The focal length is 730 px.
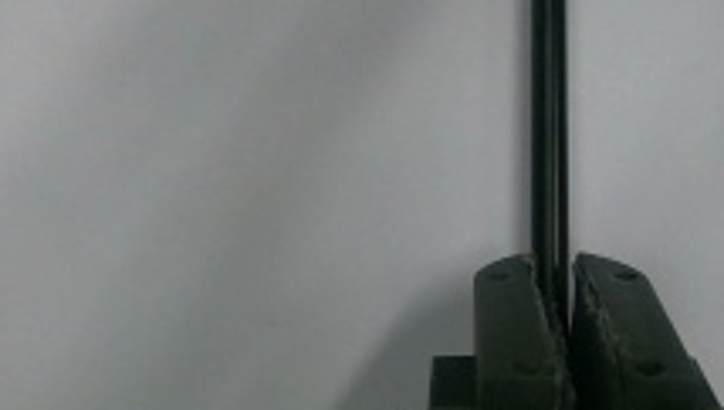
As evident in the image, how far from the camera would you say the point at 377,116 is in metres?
0.12

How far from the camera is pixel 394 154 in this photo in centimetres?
11.7

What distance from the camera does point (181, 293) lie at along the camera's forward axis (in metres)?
0.11

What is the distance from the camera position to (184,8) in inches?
5.03

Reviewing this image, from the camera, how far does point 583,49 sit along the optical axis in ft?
0.39

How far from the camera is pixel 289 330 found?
0.11 meters

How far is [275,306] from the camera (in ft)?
0.37

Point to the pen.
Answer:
(549, 83)

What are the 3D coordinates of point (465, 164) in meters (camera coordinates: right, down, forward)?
(0.017, -0.006, 0.116)

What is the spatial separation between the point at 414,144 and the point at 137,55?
0.05m

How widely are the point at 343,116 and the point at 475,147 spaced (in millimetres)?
21

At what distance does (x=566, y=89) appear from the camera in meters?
0.12

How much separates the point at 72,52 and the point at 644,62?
92 mm

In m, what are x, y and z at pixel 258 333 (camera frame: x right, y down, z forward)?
(-0.015, 0.019, 0.111)

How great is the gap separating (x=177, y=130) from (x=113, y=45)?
1.8 centimetres
